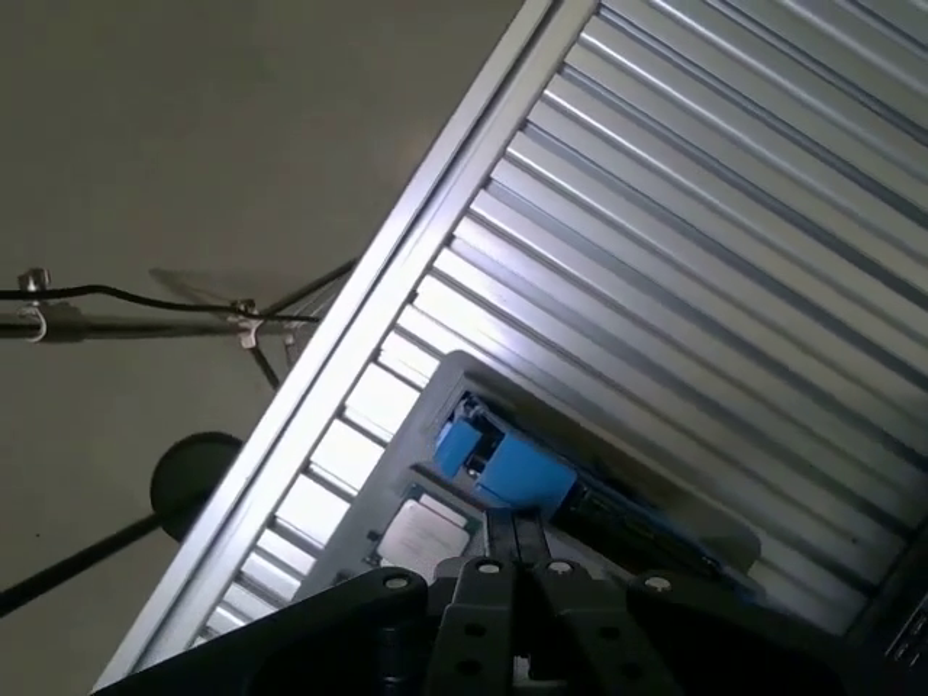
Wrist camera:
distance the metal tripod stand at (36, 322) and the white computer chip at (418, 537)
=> roughly 12.9 inches
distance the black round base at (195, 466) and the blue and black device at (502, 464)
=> roughly 44.5 inches
